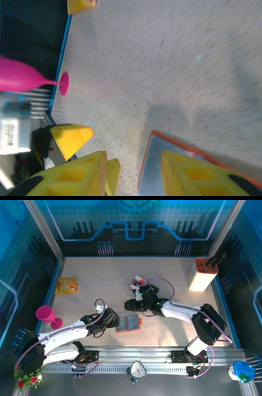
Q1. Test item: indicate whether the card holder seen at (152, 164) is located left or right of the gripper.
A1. right

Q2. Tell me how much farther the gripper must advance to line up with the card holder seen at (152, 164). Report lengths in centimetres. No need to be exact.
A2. roughly 9cm

